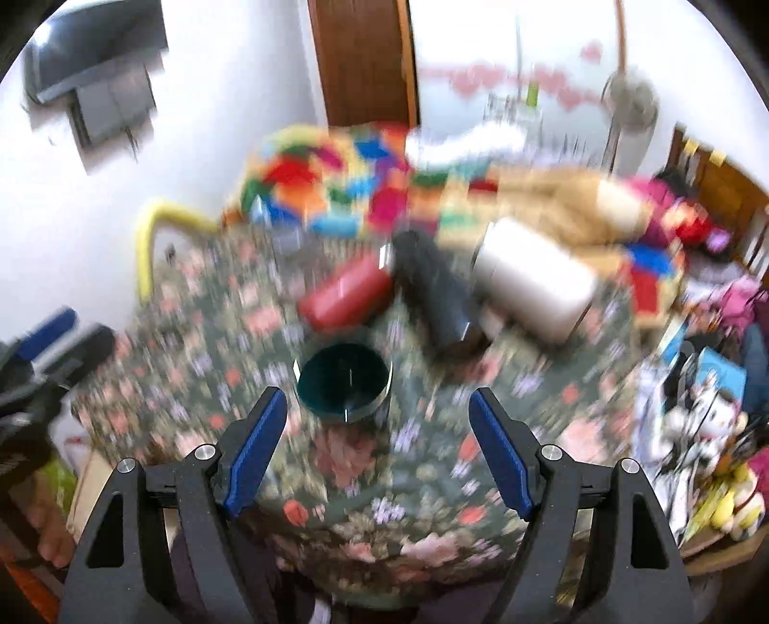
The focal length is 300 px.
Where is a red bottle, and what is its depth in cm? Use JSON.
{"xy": [346, 295], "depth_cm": 31.0}
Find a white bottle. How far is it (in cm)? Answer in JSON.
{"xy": [534, 283], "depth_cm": 26.9}
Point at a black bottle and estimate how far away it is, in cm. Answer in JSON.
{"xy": [438, 298], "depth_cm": 28.3}
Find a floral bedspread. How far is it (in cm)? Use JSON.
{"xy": [423, 461], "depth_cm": 23.8}
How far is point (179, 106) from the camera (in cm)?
97.7
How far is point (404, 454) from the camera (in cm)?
24.5
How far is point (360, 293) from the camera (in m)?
0.32
